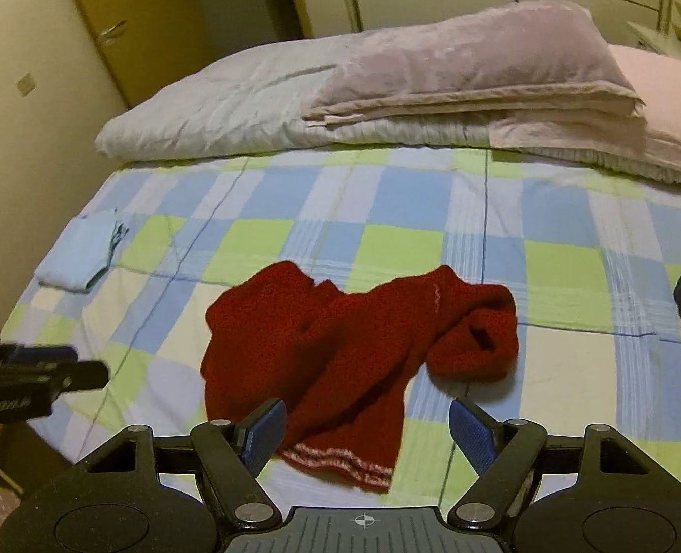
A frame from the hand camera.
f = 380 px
<question>How much further from the lens than the spot at (159, 402) is the spot at (363, 247), in m? Digits only.</question>
<answer>0.109</answer>
<question>What's the camera depth reading for the spot at (111, 430), in m? Digits only.</question>
<answer>0.439</answer>
<question>The spot at (313, 67) is how far from the camera, in m? Digits only.</question>
<answer>0.840</answer>
